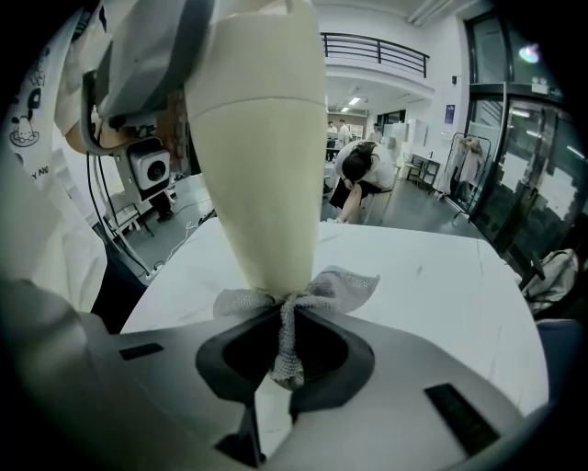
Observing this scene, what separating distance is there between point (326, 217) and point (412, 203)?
177.4 centimetres

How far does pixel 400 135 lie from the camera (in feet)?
9.171

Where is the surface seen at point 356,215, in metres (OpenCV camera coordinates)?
(0.871, -0.292, 1.702)

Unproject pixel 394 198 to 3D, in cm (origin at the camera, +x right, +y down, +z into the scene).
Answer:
(186.5, -71.3, 209.1)

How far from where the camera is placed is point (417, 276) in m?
0.147

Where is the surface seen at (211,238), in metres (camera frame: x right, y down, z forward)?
(-0.133, 0.001, 0.216)

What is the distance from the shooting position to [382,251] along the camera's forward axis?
0.185 meters

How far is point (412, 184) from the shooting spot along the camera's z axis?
266.6 centimetres

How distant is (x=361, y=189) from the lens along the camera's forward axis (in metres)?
1.195

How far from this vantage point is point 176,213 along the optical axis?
6.151ft

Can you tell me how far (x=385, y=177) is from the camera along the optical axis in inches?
41.76

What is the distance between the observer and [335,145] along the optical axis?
4.852 feet

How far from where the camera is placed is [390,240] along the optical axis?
0.646 feet
